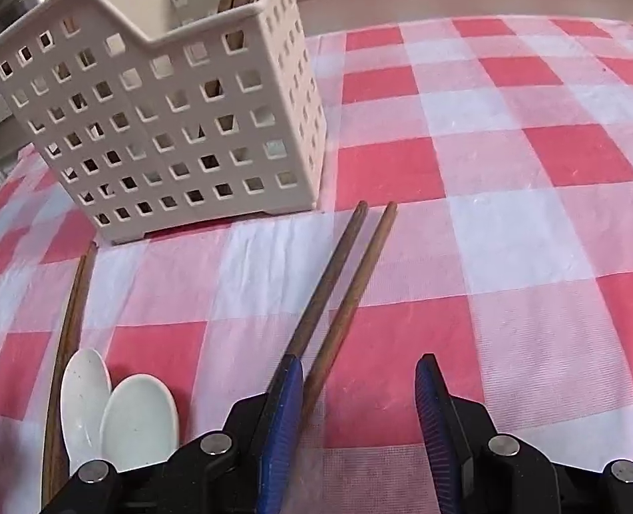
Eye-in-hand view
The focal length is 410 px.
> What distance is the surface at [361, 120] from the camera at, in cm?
26 cm
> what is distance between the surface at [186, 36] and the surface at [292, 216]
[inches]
4 in
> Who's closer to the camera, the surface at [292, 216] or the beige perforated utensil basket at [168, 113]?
the beige perforated utensil basket at [168, 113]
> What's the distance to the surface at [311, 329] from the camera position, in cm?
16 cm
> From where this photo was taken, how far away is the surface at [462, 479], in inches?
3 in
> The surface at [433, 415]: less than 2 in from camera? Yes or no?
no
